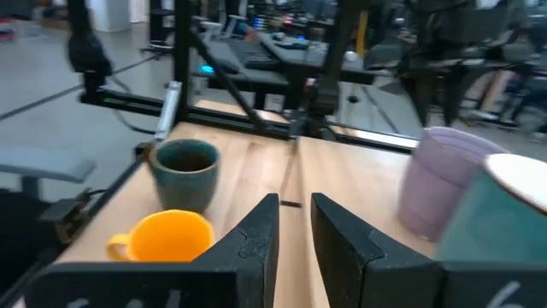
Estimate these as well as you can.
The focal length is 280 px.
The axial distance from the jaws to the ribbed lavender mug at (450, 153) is 13.3 centimetres.
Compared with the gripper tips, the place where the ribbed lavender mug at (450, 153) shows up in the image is higher.
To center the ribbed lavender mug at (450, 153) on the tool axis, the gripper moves 14.8 centimetres to the right and 2.8 centimetres down.
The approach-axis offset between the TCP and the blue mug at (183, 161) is 33.0 centimetres.
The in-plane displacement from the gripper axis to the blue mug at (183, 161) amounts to 15.7 centimetres to the left and 11.3 centimetres down.
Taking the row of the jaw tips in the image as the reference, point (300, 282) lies below it.
